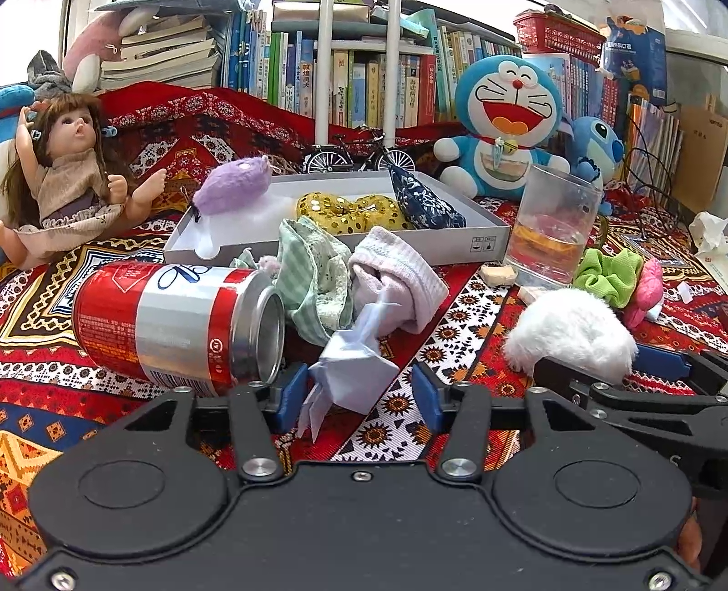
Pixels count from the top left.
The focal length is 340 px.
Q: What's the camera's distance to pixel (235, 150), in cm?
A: 46.3
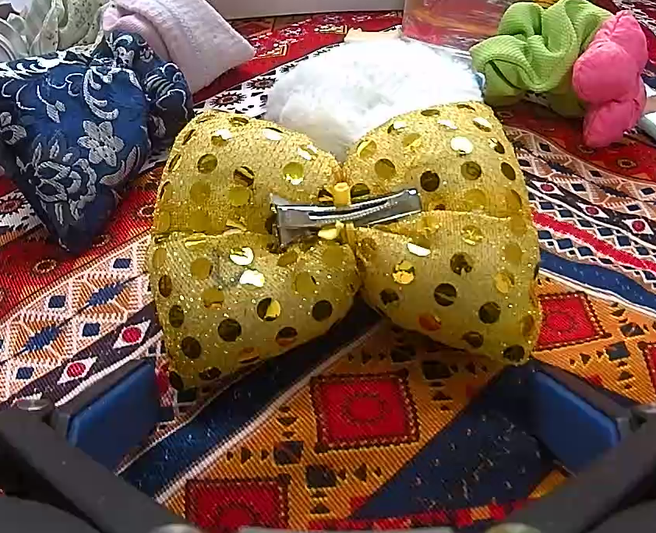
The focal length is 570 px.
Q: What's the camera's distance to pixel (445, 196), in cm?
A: 15.6
